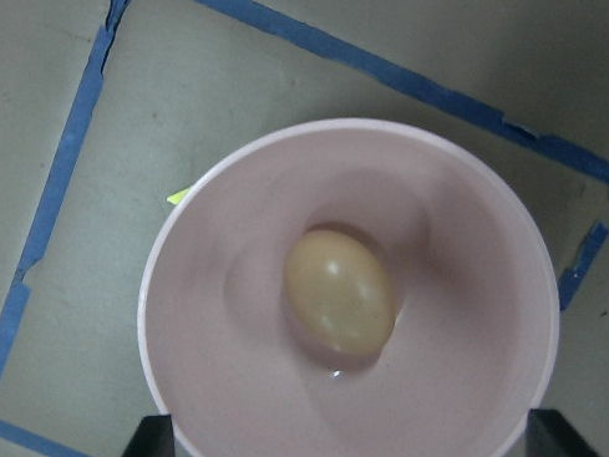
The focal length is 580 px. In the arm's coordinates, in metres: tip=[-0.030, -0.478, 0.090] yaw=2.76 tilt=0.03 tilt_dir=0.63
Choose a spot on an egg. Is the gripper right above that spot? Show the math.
Egg: at (340, 293)
Spot straight below the gripper: (336, 336)
Error right in the image ≈ 0.001 m
Error up in the image ≈ 0.019 m
Image right, in the arm's axes = (cos(yaw), sin(yaw)) = (cos(2.76), sin(2.76)) = (-0.928, 0.372)
Image up, in the arm's axes = (-sin(yaw), cos(yaw)) = (-0.372, -0.928)
Move = error right * image right + error up * image up = 0.001 * (-0.928, 0.372) + 0.019 * (-0.372, -0.928) = (-0.008, -0.017) m
Goal = tip + move = (-0.030, -0.478) + (-0.008, -0.017) = (-0.038, -0.495) m
Distance to move = sqrt((-0.008)^2 + (-0.017)^2) = 0.019 m
Lined up (within 0.02 m)? 0.019 < 0.02, so yes
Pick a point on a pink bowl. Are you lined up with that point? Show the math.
Pink bowl: at (385, 437)
Spot straight below the gripper: (336, 336)
Error right in the image ≈ 0.019 m
Error up in the image ≈ -0.045 m
Image right, in the arm's axes = (cos(yaw), sin(yaw)) = (cos(2.76), sin(2.76)) = (-0.928, 0.372)
Image up, in the arm's axes = (-sin(yaw), cos(yaw)) = (-0.372, -0.928)
Move = error right * image right + error up * image up = 0.019 * (-0.928, 0.372) + (-0.045) * (-0.372, -0.928) = (-0.001, 0.049) m
Goal = tip + move = (-0.030, -0.478) + (-0.001, 0.049) = (-0.031, -0.429) m
Distance to move = sqrt((-0.001)^2 + 0.049^2) = 0.049 m
Lined up (within 0.02 m)? 0.049 >= 0.02, so no
